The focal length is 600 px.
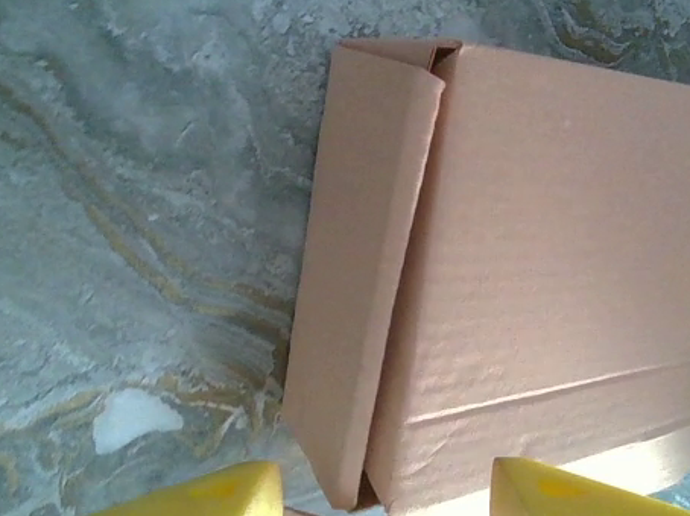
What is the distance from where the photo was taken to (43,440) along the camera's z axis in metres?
0.144

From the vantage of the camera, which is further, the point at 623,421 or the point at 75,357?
the point at 623,421

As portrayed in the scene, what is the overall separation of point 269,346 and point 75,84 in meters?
0.079

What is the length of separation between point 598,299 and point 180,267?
0.103 m

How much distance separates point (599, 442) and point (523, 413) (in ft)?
0.130

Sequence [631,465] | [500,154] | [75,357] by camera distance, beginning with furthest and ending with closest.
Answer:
[631,465] → [75,357] → [500,154]

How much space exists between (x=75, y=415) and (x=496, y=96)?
4.74 inches

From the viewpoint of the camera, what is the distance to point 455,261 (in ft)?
0.396

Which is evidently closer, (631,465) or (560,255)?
(560,255)

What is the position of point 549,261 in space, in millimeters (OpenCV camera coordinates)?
(47, 1, 134)

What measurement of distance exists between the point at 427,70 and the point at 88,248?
0.081 m

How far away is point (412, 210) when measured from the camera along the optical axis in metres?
0.115

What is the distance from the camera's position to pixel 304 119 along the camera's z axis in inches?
5.60

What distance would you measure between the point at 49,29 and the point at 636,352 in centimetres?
16.2

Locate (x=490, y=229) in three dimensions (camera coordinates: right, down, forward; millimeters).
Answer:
(30, -6, 122)

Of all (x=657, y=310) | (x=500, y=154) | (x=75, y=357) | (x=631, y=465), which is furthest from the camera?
(x=631, y=465)

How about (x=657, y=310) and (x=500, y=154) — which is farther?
(x=657, y=310)

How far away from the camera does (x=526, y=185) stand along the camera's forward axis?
123 mm

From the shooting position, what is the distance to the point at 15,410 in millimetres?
138

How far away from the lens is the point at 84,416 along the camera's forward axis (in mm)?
146

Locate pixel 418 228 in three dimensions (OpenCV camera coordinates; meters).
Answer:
(0.014, -0.006, 0.116)

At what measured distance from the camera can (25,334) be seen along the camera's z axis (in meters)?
0.133

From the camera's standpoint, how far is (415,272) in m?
0.119
